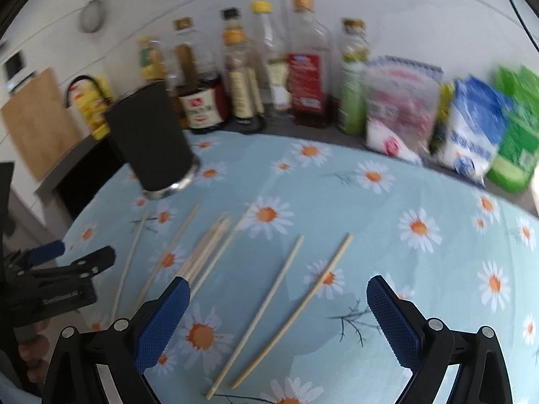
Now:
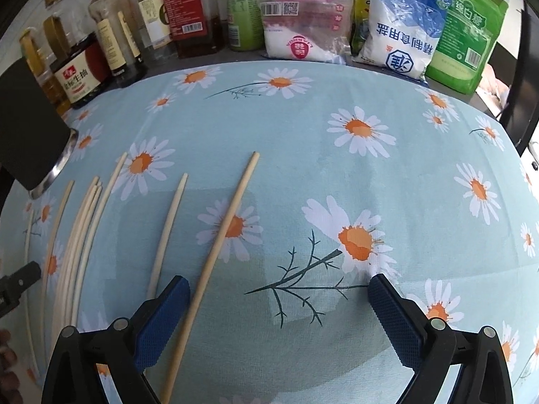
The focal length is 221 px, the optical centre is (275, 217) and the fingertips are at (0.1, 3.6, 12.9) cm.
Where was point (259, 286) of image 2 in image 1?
[334, 316]
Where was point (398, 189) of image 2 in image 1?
[432, 275]
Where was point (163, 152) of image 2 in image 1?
[285, 212]
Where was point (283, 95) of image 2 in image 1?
[374, 189]
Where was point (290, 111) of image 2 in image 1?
[376, 204]
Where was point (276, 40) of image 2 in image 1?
[375, 135]
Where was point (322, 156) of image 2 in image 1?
[389, 244]
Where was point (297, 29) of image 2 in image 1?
[392, 127]
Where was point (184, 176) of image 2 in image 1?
[301, 237]
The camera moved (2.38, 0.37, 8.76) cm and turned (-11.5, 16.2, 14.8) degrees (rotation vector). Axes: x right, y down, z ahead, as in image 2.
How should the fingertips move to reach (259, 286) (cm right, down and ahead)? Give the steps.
Match in image 1: (334, 316)
Lens distortion: too large to triangulate
Depth ≈ 11.4 cm
Right of the camera ≈ -0.9 cm
Down from the camera ≈ 3.7 cm
Offset = (right, down, depth) − fingertips = (-0.9, 3.7, 11.4) − (0.1, 3.6, 12.9) = (-1.0, 0.1, -1.5) cm
Between the fingers? yes
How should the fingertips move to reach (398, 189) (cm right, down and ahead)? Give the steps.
Match in image 1: (432, 275)
Lens distortion: too large to triangulate
Depth ≈ 13.8 cm
Right of the camera ≈ 8.8 cm
Down from the camera ≈ -2.0 cm
Offset = (right, down, depth) − fingertips = (8.8, -2.0, 13.8) − (0.1, 3.6, 12.9) = (8.7, -5.6, 0.9) cm
Between the fingers? no
